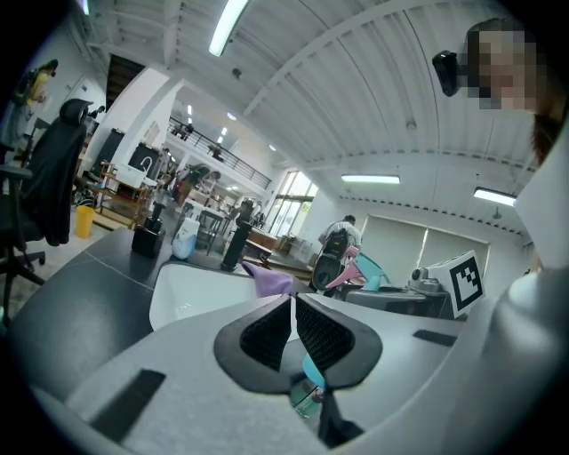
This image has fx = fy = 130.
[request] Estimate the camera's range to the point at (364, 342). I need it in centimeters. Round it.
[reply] approx. 5 centimeters
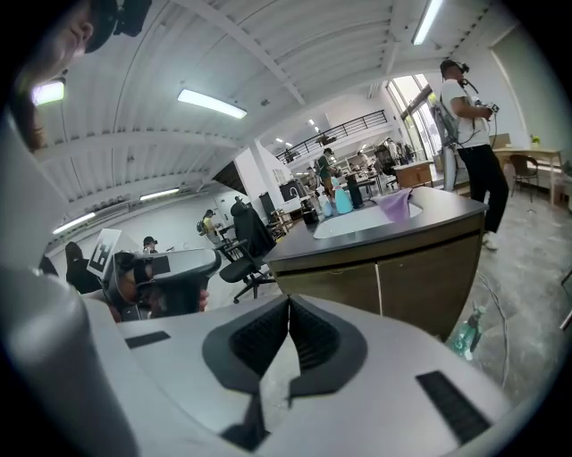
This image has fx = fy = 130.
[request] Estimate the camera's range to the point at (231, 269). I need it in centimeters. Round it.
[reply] approx. 148 centimeters
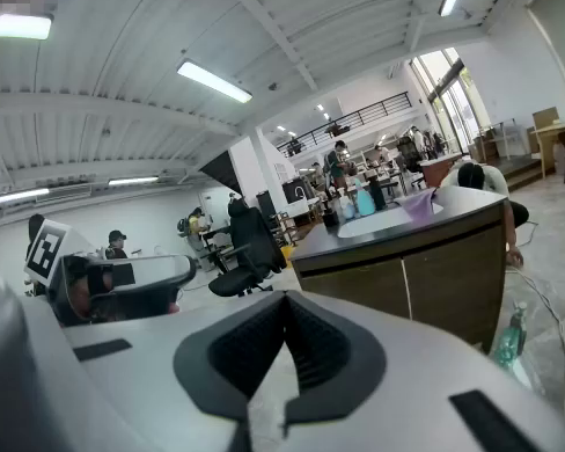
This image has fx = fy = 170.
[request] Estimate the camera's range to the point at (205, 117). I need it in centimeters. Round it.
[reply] approx. 273 centimeters
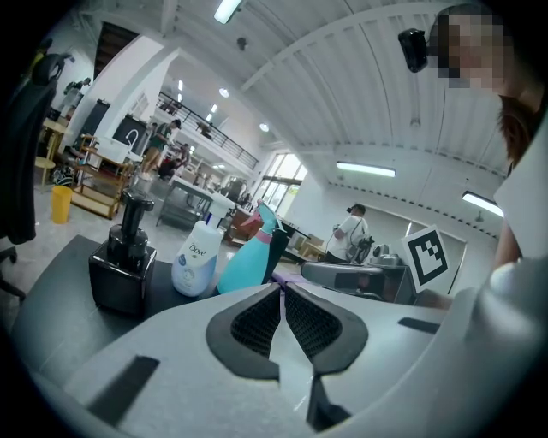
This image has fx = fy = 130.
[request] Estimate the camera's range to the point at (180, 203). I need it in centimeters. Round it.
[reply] approx. 204 centimeters
